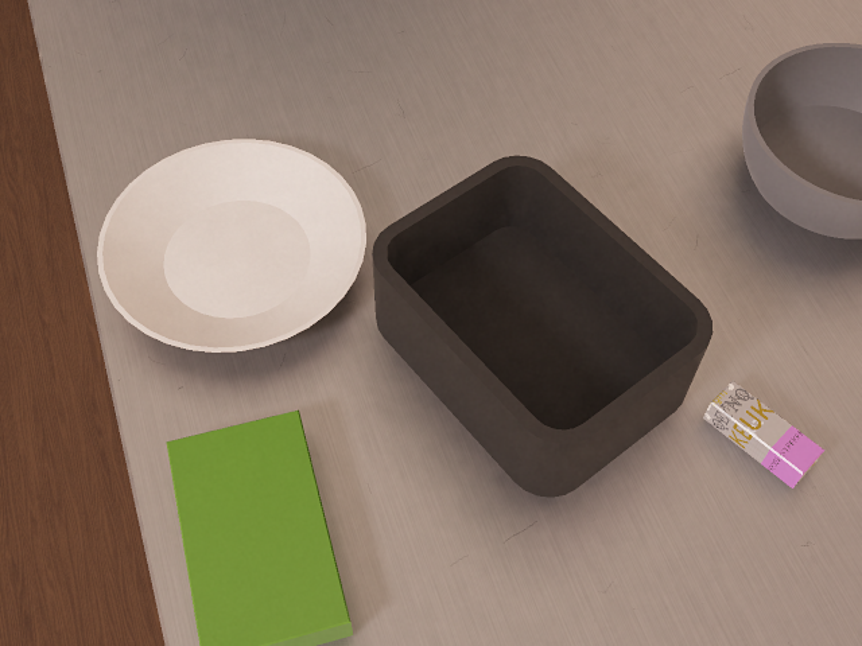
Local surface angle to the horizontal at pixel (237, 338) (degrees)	32°
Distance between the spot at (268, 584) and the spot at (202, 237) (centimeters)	22.3 cm
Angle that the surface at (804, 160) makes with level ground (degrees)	0°
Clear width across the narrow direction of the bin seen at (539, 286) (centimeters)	10.2 cm
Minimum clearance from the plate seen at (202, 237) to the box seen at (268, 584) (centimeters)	4.1 cm
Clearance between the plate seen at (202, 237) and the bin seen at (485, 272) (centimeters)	1.3 cm
